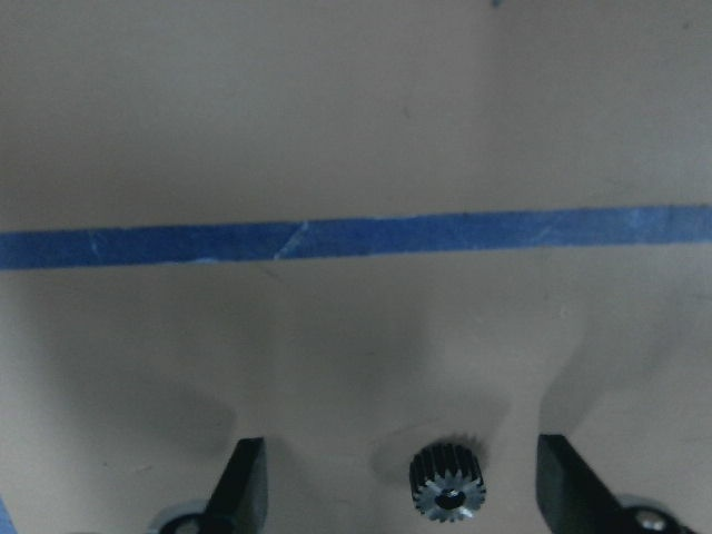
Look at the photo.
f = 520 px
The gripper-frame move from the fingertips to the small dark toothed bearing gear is 1.5 centimeters to the right, 0.8 centimeters down and 0.6 centimeters back.
